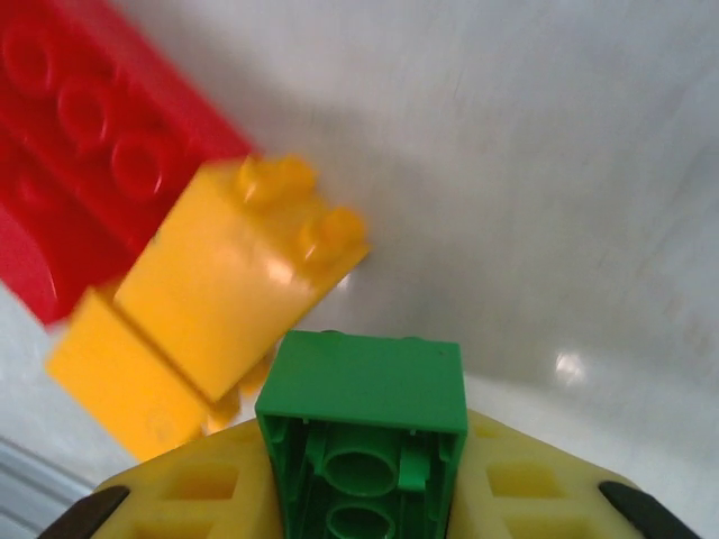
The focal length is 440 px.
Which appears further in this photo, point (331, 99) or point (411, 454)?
point (331, 99)

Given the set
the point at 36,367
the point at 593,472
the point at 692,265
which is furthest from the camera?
the point at 36,367

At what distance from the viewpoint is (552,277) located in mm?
97

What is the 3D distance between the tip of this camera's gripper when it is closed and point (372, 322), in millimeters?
30

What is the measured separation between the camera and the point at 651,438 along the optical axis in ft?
0.34

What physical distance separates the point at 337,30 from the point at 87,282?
0.265ft

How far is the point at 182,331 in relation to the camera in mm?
93

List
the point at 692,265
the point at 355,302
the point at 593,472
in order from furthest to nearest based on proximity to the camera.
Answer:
the point at 355,302 → the point at 692,265 → the point at 593,472

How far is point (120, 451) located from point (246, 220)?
0.432 ft

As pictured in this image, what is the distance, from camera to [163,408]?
0.10m

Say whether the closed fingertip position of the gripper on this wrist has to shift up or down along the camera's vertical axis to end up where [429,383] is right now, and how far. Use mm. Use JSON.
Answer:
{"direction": "up", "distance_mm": 17}

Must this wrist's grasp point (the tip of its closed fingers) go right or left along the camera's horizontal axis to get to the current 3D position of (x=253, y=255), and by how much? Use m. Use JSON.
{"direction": "left", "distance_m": 0.020}

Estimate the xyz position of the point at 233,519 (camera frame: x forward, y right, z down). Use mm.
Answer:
(56, -15, 32)

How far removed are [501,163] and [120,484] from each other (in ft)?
0.29

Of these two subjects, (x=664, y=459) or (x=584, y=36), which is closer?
(x=584, y=36)

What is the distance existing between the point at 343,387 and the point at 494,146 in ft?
0.19

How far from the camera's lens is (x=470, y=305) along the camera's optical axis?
104mm

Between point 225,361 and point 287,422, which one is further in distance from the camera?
point 225,361

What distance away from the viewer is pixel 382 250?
0.11 m

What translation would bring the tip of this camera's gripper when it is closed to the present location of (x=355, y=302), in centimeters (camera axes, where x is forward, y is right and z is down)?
(2.0, -0.1, -2.7)

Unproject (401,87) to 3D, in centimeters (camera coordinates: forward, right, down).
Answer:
(9.3, 1.0, -3.9)

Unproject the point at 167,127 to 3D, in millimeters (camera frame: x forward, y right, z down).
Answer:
(90, -38, -29)

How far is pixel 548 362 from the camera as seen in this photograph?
10.3cm

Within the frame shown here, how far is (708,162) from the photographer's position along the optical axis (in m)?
0.08

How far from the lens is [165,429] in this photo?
0.10m

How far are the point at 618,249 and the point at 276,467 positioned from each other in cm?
7.9
